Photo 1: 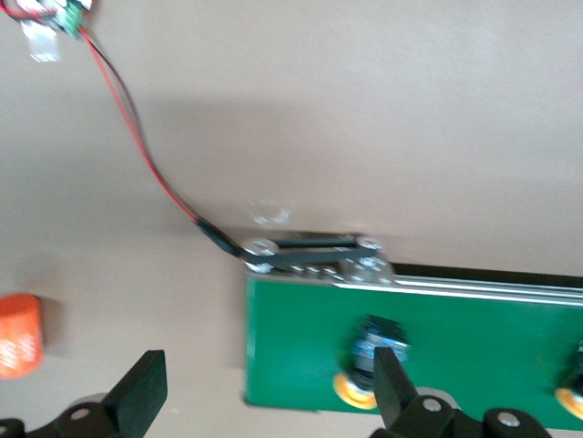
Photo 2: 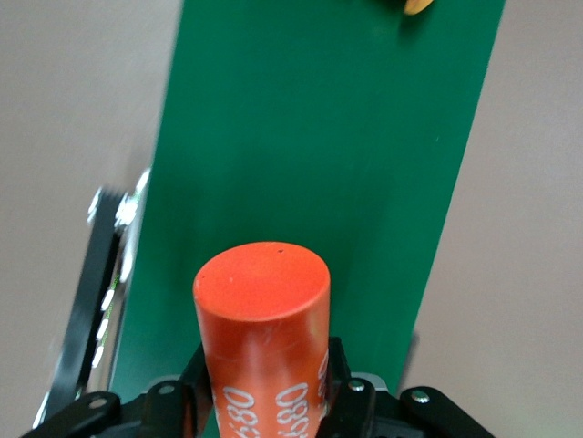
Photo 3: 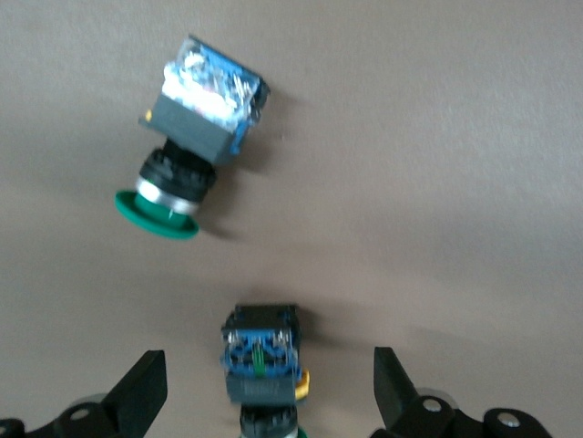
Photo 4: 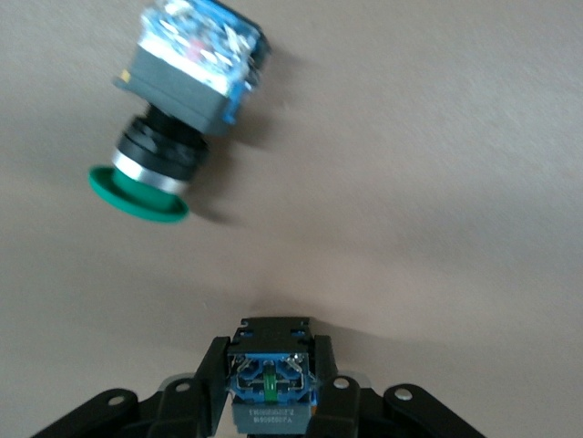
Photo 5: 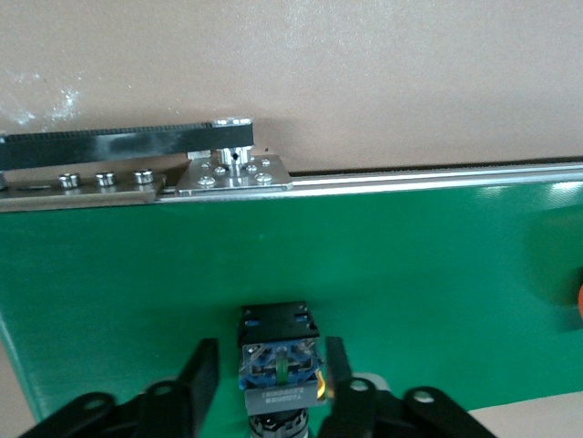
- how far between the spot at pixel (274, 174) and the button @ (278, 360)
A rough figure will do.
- About 3 inches.
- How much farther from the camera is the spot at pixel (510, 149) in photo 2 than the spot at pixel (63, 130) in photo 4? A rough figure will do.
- 5 inches.
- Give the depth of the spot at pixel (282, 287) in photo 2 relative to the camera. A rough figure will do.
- About 4 inches.
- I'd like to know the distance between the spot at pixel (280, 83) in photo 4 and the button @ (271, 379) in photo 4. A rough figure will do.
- About 5 inches.
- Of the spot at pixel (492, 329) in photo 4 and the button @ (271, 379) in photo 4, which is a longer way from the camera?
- The spot at pixel (492, 329) in photo 4.
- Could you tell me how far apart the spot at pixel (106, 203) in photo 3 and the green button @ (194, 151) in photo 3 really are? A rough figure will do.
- About 3 inches.
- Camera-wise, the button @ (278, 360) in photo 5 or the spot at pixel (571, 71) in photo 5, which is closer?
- The button @ (278, 360) in photo 5.
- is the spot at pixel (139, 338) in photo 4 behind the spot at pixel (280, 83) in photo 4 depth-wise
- Yes.
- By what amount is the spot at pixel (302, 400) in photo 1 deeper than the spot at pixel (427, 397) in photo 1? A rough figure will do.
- About 10 inches.
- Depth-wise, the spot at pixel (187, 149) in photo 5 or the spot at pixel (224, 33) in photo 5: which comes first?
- The spot at pixel (187, 149) in photo 5.
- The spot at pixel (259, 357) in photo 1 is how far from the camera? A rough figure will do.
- About 13 inches.
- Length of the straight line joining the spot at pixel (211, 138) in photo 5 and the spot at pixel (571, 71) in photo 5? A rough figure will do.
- About 9 inches.
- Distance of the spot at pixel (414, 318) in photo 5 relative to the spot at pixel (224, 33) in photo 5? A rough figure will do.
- About 7 inches.
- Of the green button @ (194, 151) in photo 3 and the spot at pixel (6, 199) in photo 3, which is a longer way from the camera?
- The spot at pixel (6, 199) in photo 3.
